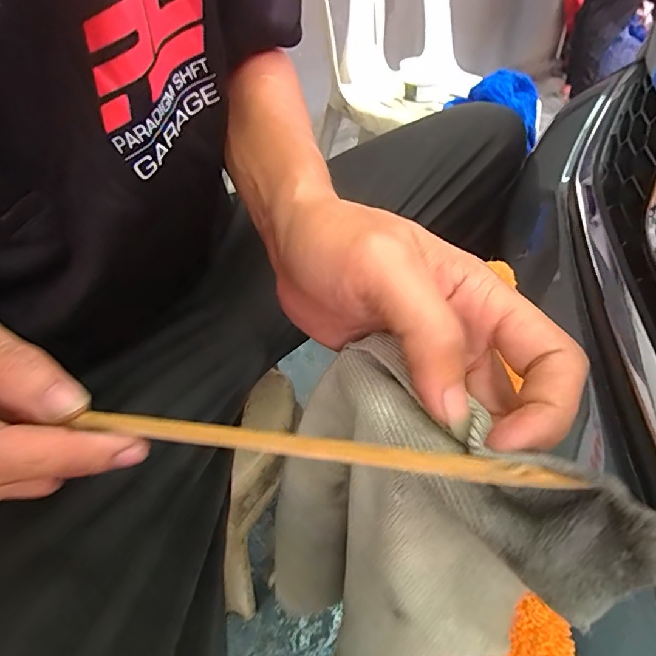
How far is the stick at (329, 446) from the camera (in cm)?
16.6
